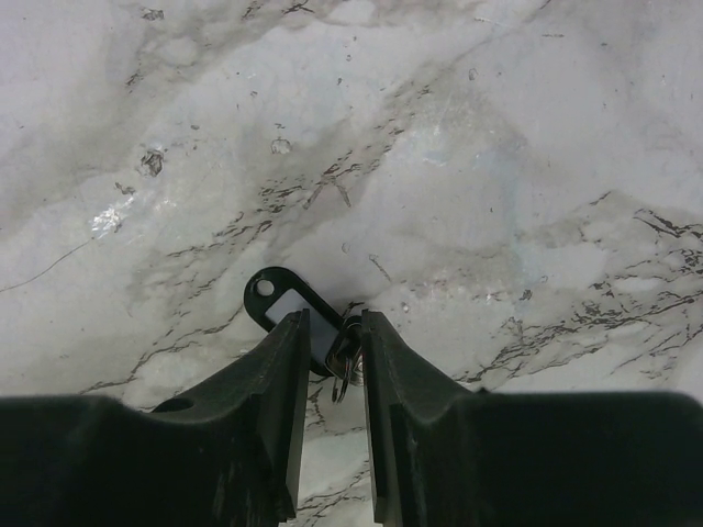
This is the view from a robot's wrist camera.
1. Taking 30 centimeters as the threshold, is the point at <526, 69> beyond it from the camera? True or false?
false
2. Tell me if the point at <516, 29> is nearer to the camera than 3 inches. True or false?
false
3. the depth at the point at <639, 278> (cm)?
16.1 centimeters
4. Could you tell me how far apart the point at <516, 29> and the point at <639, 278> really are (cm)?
10.1 centimeters
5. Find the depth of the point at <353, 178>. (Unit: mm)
144 millimeters
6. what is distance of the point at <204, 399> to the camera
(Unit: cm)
7.6 centimeters
